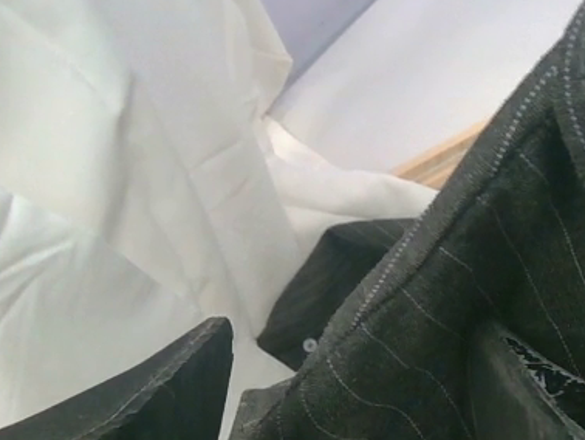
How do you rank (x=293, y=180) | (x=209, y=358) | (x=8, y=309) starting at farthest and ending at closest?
(x=293, y=180)
(x=8, y=309)
(x=209, y=358)

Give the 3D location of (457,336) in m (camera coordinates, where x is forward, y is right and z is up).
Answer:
(0.128, 0.036, -0.026)

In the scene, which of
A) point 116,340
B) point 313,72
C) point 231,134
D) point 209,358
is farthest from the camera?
point 313,72

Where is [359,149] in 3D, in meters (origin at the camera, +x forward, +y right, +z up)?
(0.659, 0.075, 0.077)

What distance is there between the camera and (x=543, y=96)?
9.7cm

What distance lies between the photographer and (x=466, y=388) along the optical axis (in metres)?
0.137

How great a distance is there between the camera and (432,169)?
1.825 ft

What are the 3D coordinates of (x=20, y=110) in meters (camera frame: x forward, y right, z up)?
(0.275, -0.114, 0.046)

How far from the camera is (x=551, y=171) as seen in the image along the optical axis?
3.99 inches

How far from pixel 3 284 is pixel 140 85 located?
12.6 centimetres

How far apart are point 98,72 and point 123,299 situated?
10.5 cm

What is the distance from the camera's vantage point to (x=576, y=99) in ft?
0.290

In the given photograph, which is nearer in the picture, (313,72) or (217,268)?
(217,268)

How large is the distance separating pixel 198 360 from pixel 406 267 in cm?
4.5

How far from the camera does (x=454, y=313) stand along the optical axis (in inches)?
4.85

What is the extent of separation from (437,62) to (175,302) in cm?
50.8

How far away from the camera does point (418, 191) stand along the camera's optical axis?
0.535 metres

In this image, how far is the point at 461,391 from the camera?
0.137 m

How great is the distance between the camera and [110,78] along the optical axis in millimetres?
294

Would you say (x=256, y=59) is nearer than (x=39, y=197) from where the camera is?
No

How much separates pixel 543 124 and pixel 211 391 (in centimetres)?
8.6

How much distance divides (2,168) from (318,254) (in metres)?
0.293

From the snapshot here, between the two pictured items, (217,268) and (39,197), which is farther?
(217,268)
